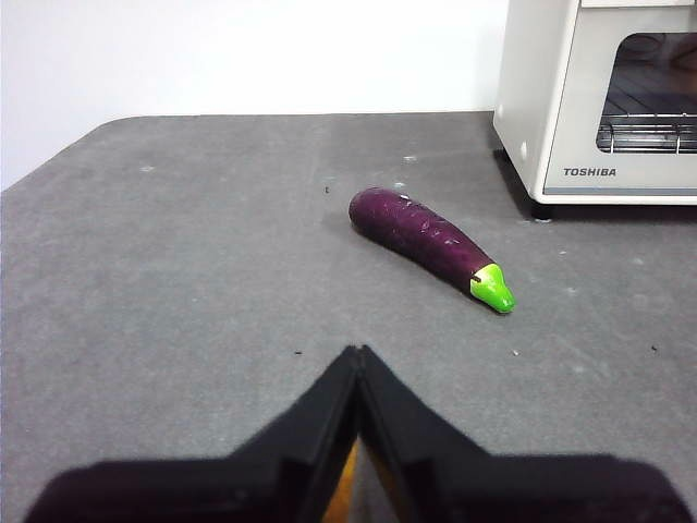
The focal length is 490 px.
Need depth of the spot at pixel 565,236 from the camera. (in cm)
Roughly 41.3 cm.

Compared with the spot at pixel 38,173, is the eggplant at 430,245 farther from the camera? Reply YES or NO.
NO.

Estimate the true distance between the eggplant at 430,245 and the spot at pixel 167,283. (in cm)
Roughly 19.7 cm.

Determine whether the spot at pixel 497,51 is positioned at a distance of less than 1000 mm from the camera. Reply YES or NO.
YES.

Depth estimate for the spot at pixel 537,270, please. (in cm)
Roughly 37.4 cm.

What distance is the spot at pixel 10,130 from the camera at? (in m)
Roughly 0.733 m.

